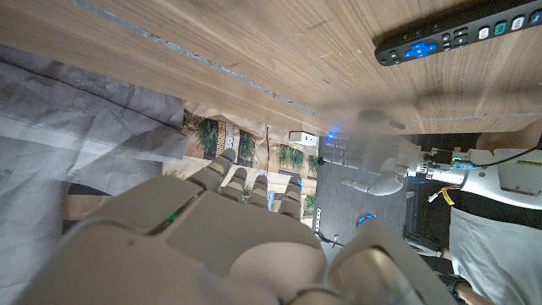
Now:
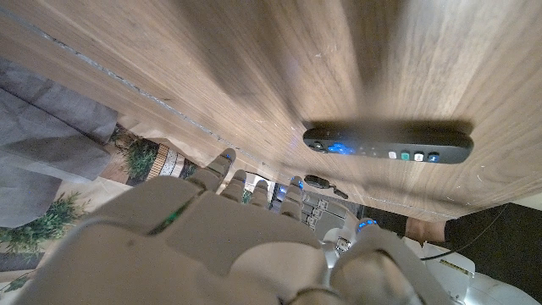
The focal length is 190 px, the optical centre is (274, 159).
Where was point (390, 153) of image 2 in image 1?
[482, 31]
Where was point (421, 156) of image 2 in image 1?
[521, 20]
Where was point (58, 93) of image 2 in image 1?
[139, 94]
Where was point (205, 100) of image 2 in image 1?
[272, 50]
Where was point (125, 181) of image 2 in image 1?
[203, 156]
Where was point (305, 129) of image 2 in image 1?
[373, 46]
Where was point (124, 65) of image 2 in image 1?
[204, 39]
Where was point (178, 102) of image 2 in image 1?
[244, 63]
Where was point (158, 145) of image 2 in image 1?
[217, 121]
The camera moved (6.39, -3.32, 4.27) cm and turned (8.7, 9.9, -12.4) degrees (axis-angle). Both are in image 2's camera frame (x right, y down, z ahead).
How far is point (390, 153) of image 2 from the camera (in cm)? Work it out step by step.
Match in image 1: (482, 31)
Lens distortion: small, but non-square pixels can throw off triangulation
Estimated depth ≈ 17.2 cm
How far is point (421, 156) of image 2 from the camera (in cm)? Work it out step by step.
Match in image 1: (521, 20)
Lens distortion: small, but non-square pixels can throw off triangulation
Estimated depth ≈ 15.7 cm
